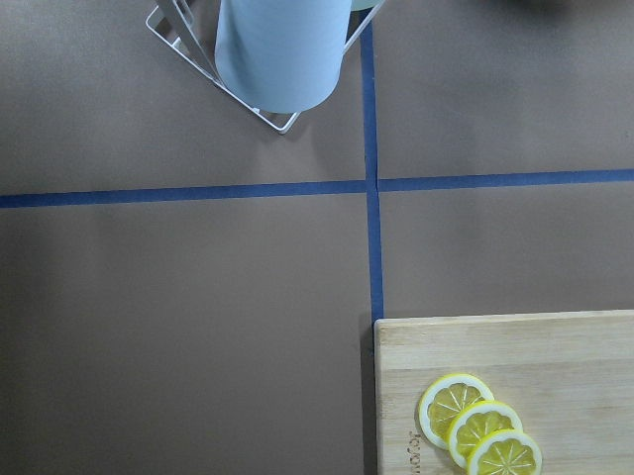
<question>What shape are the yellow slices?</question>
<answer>They are round and flat.</answer>
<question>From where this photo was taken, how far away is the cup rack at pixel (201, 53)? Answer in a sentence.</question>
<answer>From the lens, the cup rack at pixel (201, 53) is about 29.0 centimetres away.</answer>
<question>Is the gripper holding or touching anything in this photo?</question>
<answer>No, nothing can be seen being held or touched by a gripper.</answer>
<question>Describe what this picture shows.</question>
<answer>A grey surface marked with crossing blue lines has a light blue cup on a wire rack at the top and a wooden board with three lemon slices at the bottom right.</answer>
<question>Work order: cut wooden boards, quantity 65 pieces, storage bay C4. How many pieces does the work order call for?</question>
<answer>65 pieces</answer>
